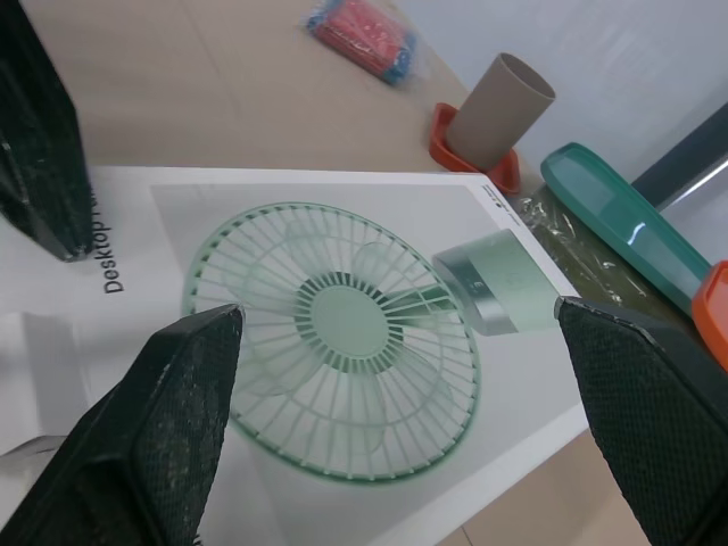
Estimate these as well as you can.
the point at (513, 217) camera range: 0.266 m
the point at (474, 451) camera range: 0.149 m
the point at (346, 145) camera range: 0.388 m
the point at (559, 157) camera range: 0.439 m
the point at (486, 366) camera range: 0.176 m
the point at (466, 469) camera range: 0.143 m
